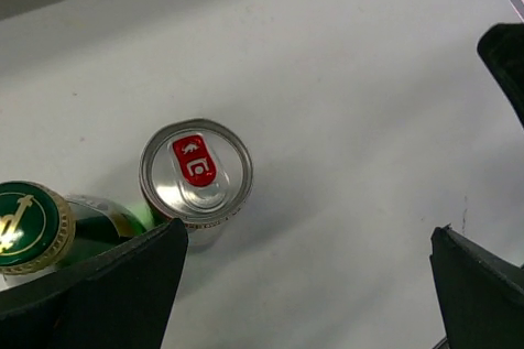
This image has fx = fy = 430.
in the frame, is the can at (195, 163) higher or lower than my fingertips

higher

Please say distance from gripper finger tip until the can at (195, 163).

7.8 centimeters

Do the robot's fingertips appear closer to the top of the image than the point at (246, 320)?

yes

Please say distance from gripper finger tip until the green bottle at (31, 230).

8.4 centimeters

